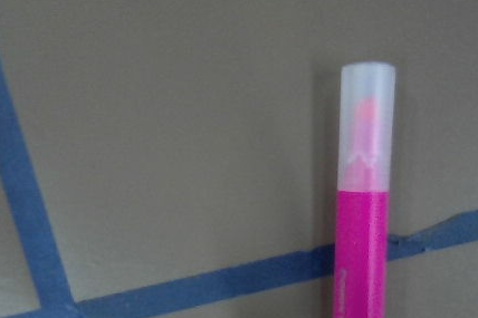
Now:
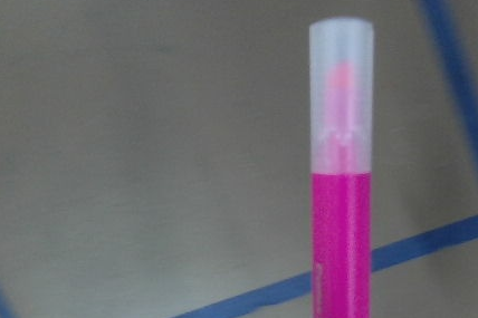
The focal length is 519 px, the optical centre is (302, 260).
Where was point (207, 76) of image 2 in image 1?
out of view
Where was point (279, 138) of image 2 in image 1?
out of view
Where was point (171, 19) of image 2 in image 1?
out of view
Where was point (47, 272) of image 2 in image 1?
out of view
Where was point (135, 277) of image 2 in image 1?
out of view
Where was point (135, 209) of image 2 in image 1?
out of view
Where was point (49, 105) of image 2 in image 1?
out of view
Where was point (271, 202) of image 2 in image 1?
out of view
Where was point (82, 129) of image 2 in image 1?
out of view
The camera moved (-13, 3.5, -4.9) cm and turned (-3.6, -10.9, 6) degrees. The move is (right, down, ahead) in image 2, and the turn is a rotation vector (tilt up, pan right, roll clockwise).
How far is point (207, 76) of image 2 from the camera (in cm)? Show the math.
In image 1: out of view, so can't triangulate
Depth by eye ≈ 22.1 cm
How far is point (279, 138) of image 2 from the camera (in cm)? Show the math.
In image 1: out of view, so can't triangulate
Depth by eye ≈ 22.5 cm
